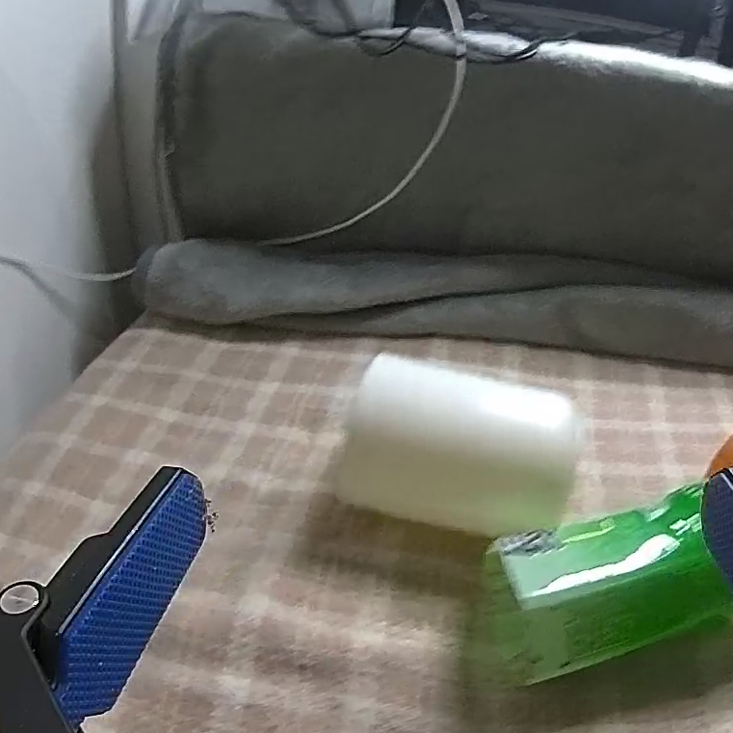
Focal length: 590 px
Judging from the image, how far is the green cup at (612, 578) from the white cup at (460, 445), in inches? Answer: 3.3
Need the closer of the white cup at (460, 445) and the green cup at (612, 578) to the camera. Answer: green cup
What width must the gripper clear to close on the white cup at (460, 445), in inches? Answer: 3.9
